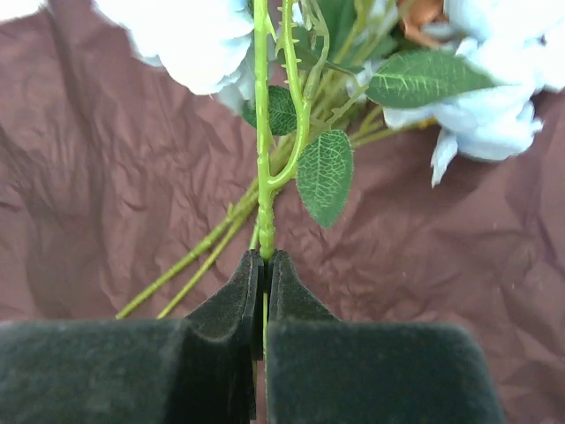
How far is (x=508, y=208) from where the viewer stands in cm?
21.3

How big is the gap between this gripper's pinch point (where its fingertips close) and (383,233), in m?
0.117

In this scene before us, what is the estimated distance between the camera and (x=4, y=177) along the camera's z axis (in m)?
0.353

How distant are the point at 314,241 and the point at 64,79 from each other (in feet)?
0.918

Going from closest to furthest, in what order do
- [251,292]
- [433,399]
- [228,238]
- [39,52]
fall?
[433,399] → [251,292] → [228,238] → [39,52]

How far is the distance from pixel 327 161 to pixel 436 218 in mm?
138

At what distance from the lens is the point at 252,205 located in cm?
26.8

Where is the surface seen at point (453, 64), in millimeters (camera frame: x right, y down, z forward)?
(56, -50, 114)

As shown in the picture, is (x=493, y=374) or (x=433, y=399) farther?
(x=493, y=374)

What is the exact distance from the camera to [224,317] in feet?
0.255

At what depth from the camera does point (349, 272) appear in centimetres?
25.0

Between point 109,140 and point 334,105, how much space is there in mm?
205

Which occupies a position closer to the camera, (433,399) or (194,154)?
(433,399)

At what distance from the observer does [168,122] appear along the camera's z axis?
28.9cm

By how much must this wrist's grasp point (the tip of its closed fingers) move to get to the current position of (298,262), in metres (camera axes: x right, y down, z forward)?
(0.016, 0.017, 0.113)

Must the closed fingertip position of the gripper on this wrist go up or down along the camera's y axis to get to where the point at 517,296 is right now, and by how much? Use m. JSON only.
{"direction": "down", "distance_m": 0.032}

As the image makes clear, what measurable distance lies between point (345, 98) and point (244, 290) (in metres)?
0.169

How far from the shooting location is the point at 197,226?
288 mm

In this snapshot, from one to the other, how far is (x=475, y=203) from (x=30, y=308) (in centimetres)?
43.3

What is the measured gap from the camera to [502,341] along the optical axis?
0.723 feet

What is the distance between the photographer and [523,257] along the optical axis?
213 mm

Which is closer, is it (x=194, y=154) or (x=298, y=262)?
(x=298, y=262)

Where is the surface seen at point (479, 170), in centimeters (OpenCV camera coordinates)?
(12.2, -2.7, 21.6)

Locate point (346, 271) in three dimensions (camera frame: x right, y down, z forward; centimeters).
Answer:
(4.4, 4.1, 25.0)

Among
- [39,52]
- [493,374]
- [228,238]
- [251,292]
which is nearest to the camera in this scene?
[251,292]

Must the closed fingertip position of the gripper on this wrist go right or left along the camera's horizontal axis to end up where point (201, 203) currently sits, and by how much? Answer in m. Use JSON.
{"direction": "left", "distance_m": 0.063}

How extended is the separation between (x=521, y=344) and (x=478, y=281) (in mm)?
46
